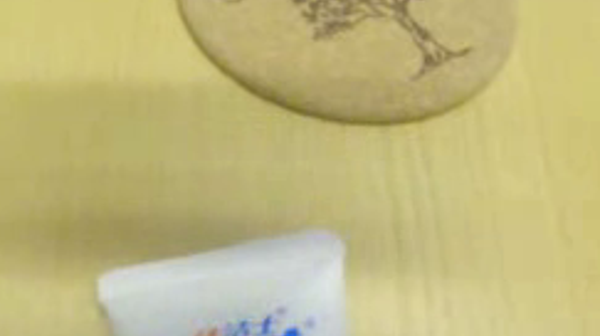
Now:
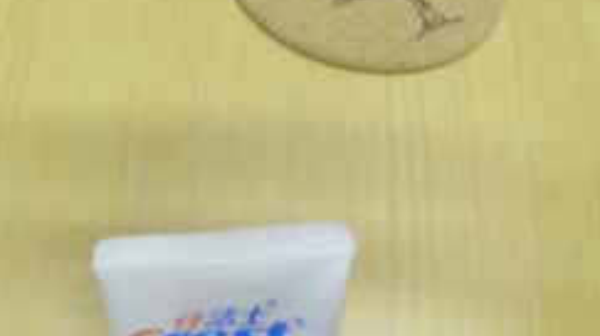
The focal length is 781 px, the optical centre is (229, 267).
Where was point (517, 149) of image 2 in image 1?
[542, 203]
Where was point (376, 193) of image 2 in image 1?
[382, 270]
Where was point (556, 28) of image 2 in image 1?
[573, 53]
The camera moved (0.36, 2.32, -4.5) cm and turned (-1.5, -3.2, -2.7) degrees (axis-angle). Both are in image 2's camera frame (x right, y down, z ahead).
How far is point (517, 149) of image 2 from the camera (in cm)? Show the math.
Same point in image 1: (542, 203)
Lens distortion: too large to triangulate
Depth by eye ≈ 24.0 cm
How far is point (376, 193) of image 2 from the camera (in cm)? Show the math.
Same point in image 1: (382, 270)
Lens distortion: too large to triangulate
Depth by eye ≈ 23.3 cm
